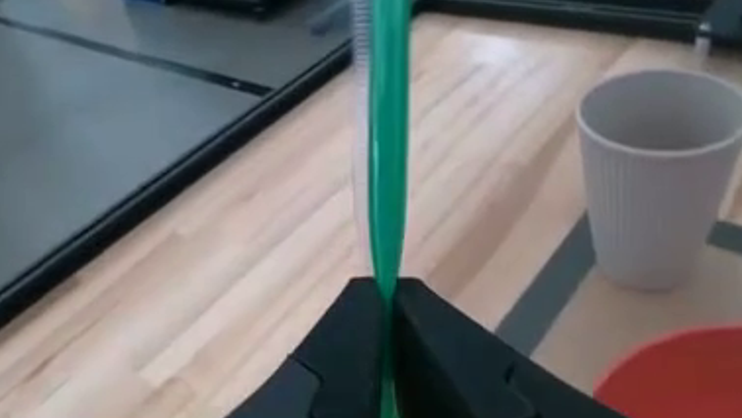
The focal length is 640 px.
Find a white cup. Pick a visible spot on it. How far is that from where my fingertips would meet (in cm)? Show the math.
Where the fingertips would meet: pixel (390, 313), depth ≈ 11.0 cm
White cup: pixel (664, 118), depth ≈ 36.0 cm
Forward = object depth - fingertip depth = 36.0 - 11.0 = 25.0 cm
Right of the fingertips ≈ 18.0 cm
Down from the fingertips ≈ -6.7 cm
Total distance = √(forward² + right² + down²) = √(25.0² + 18.0² + (-6.7)²) = 31.5 cm
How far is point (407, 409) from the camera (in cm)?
9.1
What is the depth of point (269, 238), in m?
0.490
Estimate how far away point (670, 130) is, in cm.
36.2
